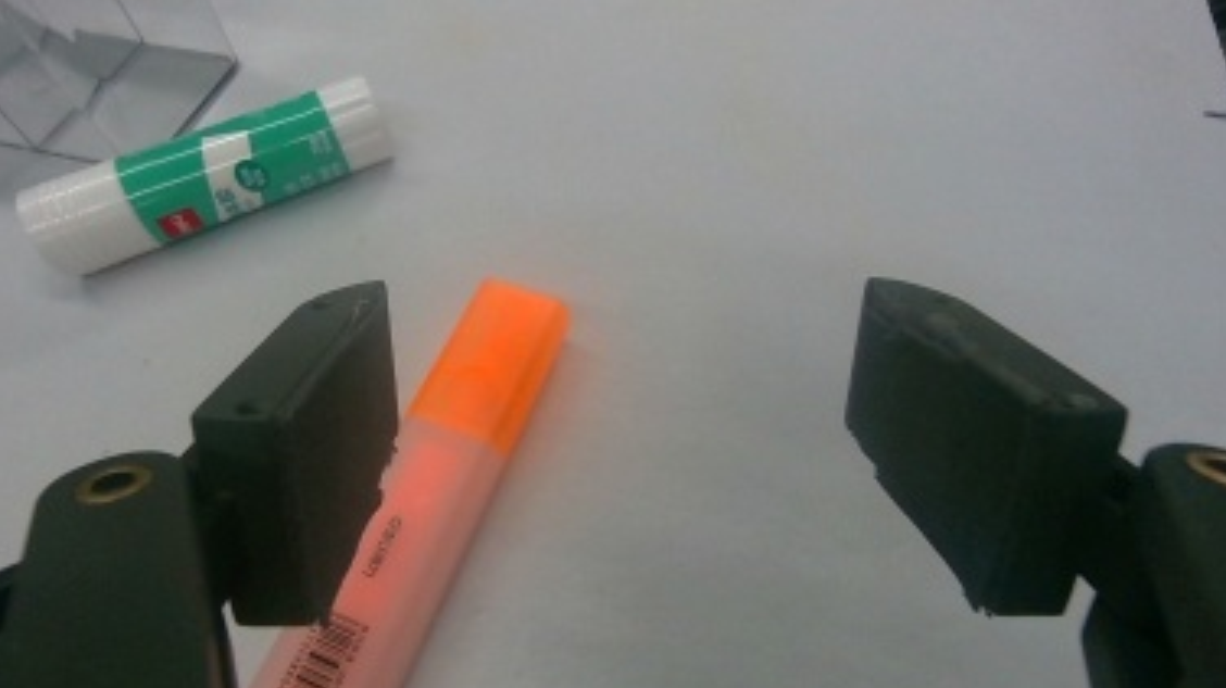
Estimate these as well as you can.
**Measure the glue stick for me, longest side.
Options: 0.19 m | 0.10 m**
0.10 m

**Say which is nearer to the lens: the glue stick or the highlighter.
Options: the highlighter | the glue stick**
the highlighter

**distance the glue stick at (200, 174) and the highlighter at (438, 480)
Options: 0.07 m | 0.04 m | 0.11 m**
0.11 m

